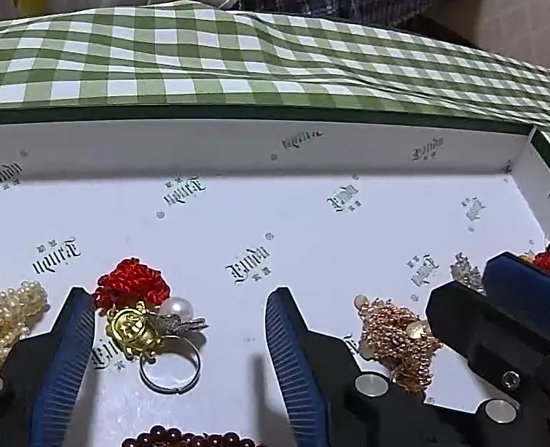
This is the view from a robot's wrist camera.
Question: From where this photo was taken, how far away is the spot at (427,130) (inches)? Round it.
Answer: about 8 inches

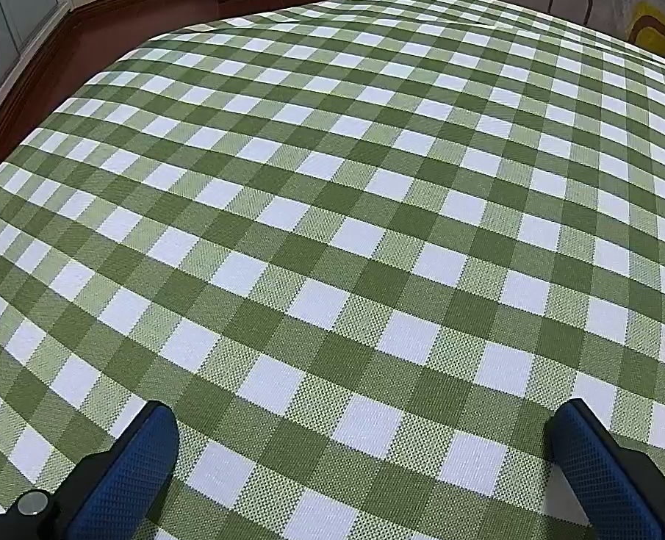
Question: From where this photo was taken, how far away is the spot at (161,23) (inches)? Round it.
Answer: about 61 inches

